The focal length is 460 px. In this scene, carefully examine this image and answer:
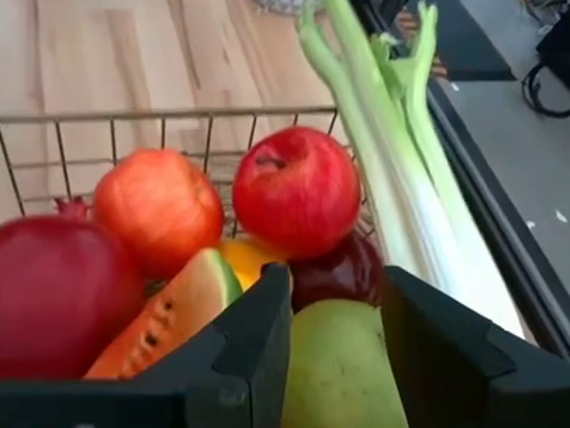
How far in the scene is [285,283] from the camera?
9.4 centimetres

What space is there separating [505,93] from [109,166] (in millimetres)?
2118

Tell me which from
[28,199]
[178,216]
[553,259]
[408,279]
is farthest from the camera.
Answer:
[553,259]

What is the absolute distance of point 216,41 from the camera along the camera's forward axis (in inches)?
20.21

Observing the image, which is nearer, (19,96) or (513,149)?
(19,96)

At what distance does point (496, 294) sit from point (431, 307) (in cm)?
18.0

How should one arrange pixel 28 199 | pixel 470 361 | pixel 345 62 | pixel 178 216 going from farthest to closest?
pixel 28 199 → pixel 345 62 → pixel 178 216 → pixel 470 361

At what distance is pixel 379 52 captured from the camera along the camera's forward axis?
11.60 inches

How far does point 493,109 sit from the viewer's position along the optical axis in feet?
6.516

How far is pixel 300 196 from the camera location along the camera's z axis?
26.0 cm

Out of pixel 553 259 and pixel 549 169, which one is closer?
pixel 553 259

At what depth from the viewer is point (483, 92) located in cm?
203.6

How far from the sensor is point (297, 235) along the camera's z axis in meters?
0.268

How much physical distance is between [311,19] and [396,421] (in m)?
0.278

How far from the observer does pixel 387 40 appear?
0.350 meters

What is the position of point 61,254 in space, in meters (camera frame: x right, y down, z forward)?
(-0.094, 0.017, 0.195)

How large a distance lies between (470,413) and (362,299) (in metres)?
0.240

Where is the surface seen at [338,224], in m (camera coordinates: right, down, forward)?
(0.032, 0.006, 0.272)

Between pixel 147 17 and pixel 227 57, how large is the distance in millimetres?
100

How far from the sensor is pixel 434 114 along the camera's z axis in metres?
0.519

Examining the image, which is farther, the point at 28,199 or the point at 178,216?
the point at 28,199

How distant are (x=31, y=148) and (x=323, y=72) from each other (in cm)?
25.5

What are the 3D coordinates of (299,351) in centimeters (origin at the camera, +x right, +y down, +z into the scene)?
(0.7, 6.4, 21.4)
